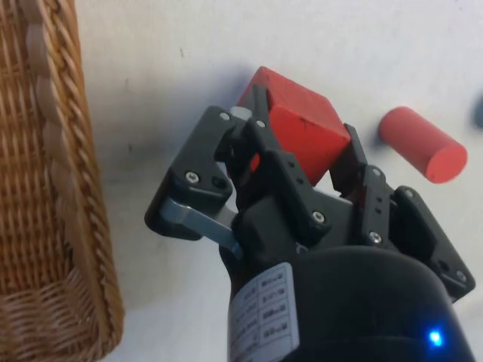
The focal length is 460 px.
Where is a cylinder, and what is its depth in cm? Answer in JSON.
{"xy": [421, 144], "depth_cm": 29.3}
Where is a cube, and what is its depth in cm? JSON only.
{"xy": [302, 124], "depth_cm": 22.6}
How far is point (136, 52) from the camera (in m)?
0.264
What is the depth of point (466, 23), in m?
0.305
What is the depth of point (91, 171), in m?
0.224
